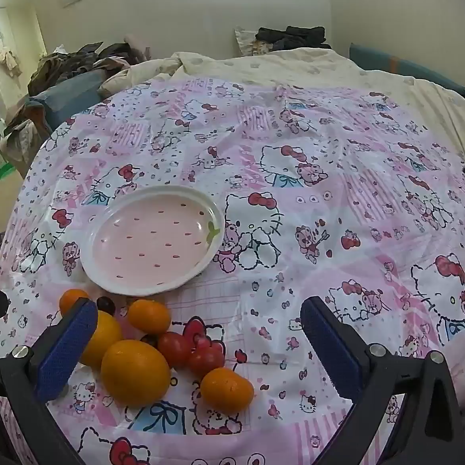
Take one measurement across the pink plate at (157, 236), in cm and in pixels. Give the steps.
True size ≈ 19.3 cm
Edge pixels: (83, 265), (221, 215)
Apparent size = √((221 - 83)² + (265 - 215)²) = 147 px
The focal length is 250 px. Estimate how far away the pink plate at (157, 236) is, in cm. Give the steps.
Distance from the camera = focal length × true size / apparent size = 250 × 19.3 / 147 = 32.8 cm
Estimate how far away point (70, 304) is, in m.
0.24
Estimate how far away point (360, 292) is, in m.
0.22
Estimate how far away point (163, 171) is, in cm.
43.4
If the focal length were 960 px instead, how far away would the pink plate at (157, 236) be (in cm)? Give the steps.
Distance from the camera = focal length × true size / apparent size = 960 × 19.3 / 147 = 126.0 cm
